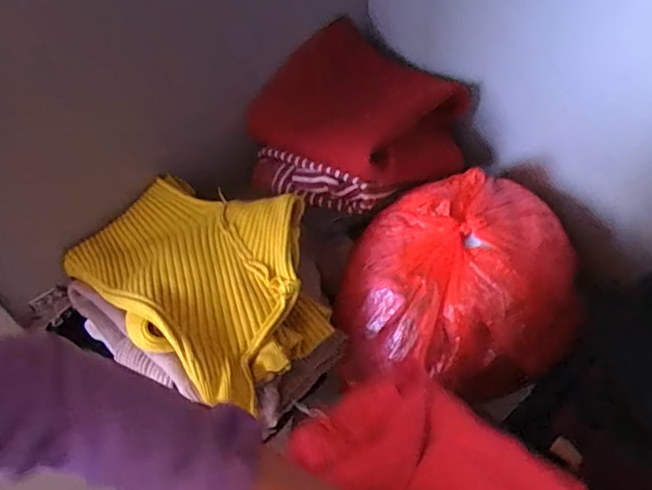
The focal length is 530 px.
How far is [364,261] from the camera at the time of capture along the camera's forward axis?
61.1 centimetres

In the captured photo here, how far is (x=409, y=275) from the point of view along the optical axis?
0.582 metres

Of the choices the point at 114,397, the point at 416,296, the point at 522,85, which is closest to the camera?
the point at 114,397

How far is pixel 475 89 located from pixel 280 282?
1.267 feet

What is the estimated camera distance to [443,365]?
1.889ft

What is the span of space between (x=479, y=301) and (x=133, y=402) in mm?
366

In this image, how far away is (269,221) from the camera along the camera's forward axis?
1.826 feet

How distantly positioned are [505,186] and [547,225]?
0.067m

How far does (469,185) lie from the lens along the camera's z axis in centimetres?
61.9

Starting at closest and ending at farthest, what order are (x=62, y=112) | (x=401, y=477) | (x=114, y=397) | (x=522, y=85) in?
(x=114, y=397) < (x=401, y=477) < (x=62, y=112) < (x=522, y=85)

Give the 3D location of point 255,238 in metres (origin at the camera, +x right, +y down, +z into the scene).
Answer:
(-0.073, -0.006, 0.552)

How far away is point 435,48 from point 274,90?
0.814 feet

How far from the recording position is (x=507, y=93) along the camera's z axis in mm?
780

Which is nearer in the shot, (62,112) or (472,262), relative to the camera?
(472,262)

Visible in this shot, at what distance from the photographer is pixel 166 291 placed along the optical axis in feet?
1.732

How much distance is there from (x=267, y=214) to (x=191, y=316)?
13.0cm

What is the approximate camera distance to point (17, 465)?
27.7cm

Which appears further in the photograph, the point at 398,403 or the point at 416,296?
the point at 416,296

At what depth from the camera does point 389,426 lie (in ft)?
1.313

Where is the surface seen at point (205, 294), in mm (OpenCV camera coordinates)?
(-120, 49, 531)

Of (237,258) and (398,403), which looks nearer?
(398,403)

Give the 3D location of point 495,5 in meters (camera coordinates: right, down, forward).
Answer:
(0.221, -0.311, 0.693)

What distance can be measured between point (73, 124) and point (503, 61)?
0.587 meters
